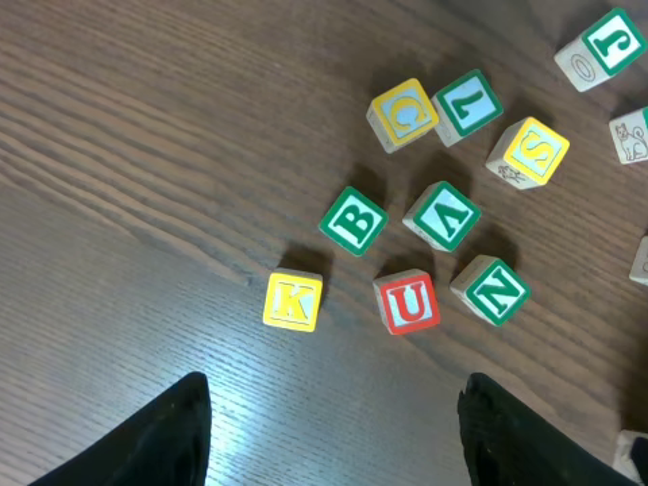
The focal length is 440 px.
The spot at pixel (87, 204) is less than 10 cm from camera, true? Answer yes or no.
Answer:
No.
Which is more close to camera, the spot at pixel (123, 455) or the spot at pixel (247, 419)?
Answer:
The spot at pixel (123, 455).
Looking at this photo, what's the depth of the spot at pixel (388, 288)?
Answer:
25.0 cm.
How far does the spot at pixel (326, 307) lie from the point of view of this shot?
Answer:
28.0 cm.
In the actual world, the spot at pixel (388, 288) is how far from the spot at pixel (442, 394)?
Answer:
8.9 cm.
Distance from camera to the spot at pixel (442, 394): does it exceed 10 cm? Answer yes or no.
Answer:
Yes.
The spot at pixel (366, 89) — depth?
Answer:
27.6 cm.
